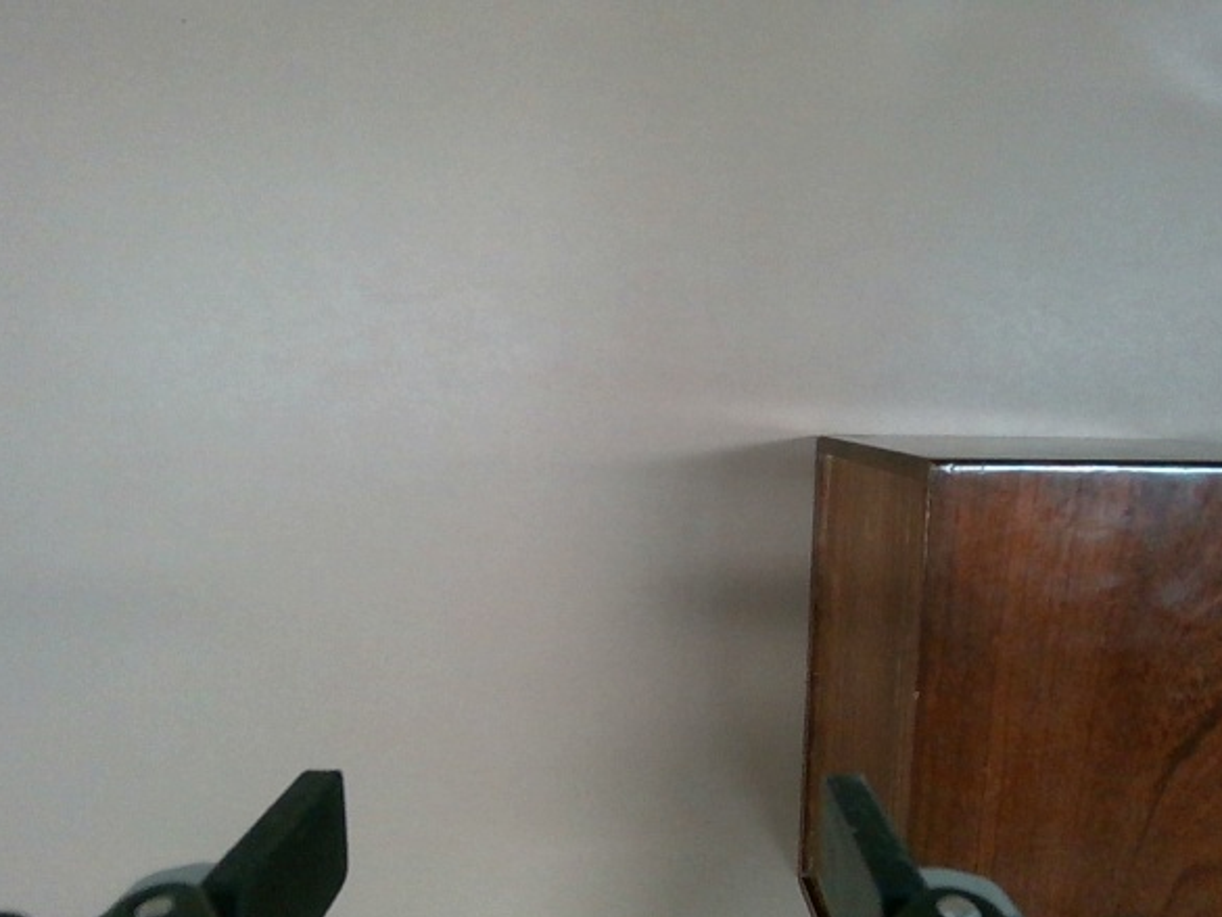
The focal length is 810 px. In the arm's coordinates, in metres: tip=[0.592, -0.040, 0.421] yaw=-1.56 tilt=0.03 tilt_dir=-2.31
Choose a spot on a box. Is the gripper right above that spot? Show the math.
Box: pixel (1066, 690)
Going straight down, the gripper lands at: (608, 533)
Offset right in the image ~ 0.224 m
Offset up in the image ~ -0.053 m
Image right, in the arm's axes = (cos(yaw), sin(yaw)) = (cos(-1.56), sin(-1.56)) = (0.011, -1.000)
Image up, in the arm's axes = (-sin(yaw), cos(yaw)) = (1.000, 0.011)
Move = offset right * image right + offset up * image up = 0.224 * (0.011, -1.000) + (-0.053) * (1.000, 0.011) = (-0.051, -0.225) m
Target = tip + move = (0.592, -0.040) + (-0.051, -0.225) = (0.541, -0.265) m
Distance to move = sqrt((-0.051)**2 + (-0.225)**2) = 0.231 m
Lined up (within 0.02 m)? 0.231 >= 0.02, so no
